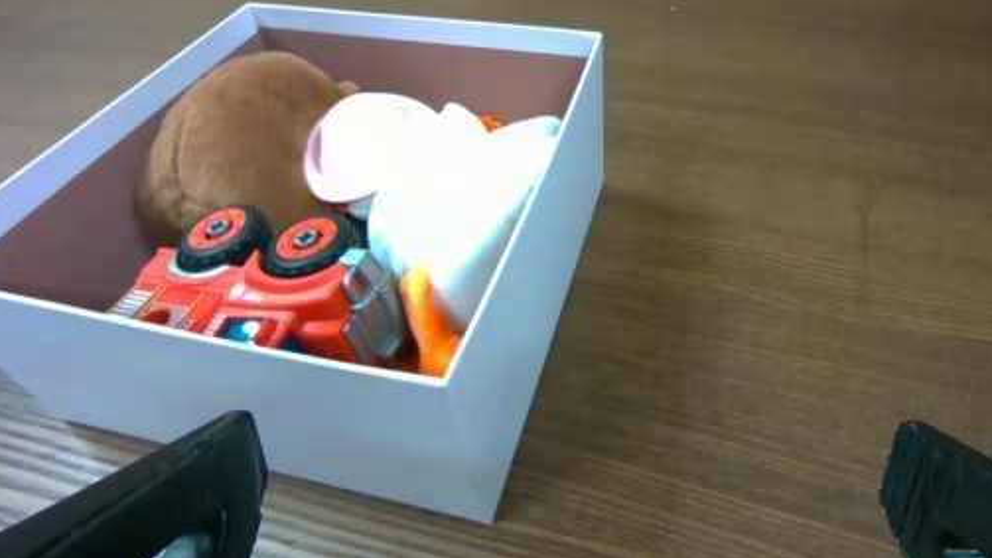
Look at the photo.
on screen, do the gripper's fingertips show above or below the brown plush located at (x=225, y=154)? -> Below.
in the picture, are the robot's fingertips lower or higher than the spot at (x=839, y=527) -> Higher.
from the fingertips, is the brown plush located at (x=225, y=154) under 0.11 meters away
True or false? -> False.
